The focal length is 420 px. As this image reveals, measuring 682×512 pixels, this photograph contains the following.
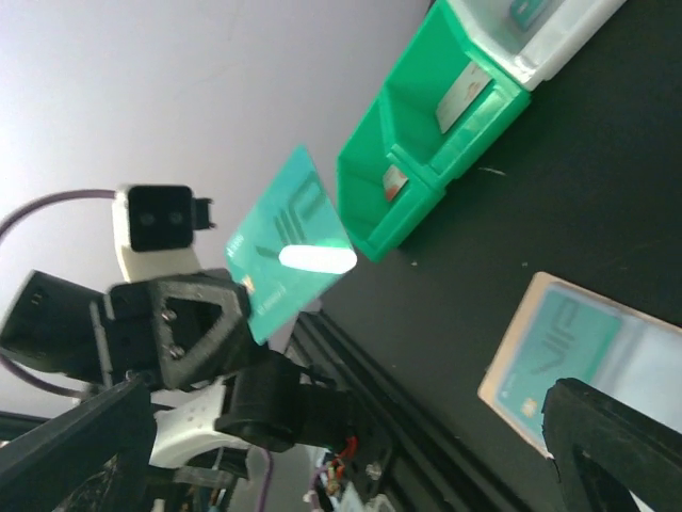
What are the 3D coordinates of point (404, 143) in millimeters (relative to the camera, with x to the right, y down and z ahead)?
(69, -116, 426)

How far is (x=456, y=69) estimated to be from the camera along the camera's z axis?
49.5 cm

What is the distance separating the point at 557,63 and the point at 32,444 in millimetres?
396

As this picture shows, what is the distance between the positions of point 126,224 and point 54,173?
47.3cm

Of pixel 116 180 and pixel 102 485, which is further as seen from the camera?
pixel 116 180

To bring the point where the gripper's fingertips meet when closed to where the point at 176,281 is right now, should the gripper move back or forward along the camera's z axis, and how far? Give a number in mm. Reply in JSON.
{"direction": "forward", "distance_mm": 136}

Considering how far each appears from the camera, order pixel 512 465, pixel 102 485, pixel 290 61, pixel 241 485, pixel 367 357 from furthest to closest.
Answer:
1. pixel 241 485
2. pixel 290 61
3. pixel 367 357
4. pixel 512 465
5. pixel 102 485

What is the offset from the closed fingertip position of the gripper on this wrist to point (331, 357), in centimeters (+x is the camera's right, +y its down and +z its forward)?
(-0.9, 10.2, 46.9)

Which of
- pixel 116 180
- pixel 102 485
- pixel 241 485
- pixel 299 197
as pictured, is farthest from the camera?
pixel 241 485

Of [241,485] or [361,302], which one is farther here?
[241,485]

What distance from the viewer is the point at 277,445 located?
0.403 m

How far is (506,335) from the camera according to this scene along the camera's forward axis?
1.039ft

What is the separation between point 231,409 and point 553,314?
0.966ft

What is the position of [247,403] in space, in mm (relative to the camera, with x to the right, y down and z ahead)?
(-83, 136, 387)

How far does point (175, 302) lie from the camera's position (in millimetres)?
237

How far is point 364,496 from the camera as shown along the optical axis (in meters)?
0.392

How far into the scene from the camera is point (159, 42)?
623 millimetres

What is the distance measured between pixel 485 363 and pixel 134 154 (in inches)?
22.84

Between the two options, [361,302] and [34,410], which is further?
[34,410]

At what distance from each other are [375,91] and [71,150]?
499mm

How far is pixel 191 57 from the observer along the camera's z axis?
640 mm

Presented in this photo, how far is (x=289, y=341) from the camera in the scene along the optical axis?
2.466 ft

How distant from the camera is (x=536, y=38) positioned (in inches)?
12.82

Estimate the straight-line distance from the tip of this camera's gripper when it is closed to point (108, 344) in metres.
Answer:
0.195

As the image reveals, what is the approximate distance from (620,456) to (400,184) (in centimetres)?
50.2

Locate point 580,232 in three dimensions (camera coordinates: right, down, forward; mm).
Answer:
(169, -18, 286)

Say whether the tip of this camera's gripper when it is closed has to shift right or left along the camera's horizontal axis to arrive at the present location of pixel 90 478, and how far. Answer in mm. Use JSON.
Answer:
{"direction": "left", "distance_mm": 47}
